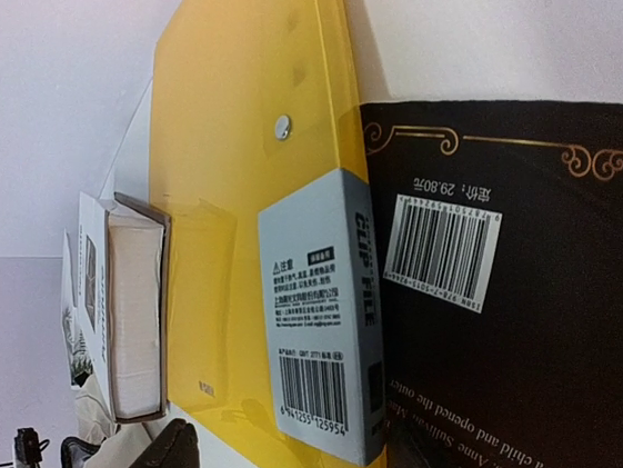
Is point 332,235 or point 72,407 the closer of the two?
point 332,235

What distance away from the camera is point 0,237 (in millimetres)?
620

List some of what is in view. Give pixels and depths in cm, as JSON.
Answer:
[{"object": "black book", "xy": [549, 344], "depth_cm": 6.6}]

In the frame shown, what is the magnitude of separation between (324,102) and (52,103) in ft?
1.343

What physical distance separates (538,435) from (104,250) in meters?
0.237

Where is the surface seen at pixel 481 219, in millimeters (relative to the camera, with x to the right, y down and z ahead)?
(38, -3, 81)

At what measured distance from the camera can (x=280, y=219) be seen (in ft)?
0.357

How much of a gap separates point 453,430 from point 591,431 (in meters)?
0.035

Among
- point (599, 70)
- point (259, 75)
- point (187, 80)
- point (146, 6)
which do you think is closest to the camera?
point (599, 70)

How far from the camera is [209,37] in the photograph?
19.8 centimetres

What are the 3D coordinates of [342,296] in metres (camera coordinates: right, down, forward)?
(0.007, 0.014, 0.085)

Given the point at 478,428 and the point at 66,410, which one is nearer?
the point at 478,428

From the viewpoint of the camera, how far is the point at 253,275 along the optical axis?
13.9cm

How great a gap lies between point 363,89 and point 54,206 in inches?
25.92

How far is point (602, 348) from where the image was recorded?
0.188ft

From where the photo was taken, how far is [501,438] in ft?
0.237

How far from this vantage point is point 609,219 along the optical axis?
0.187 feet

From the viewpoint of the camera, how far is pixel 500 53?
0.268 feet
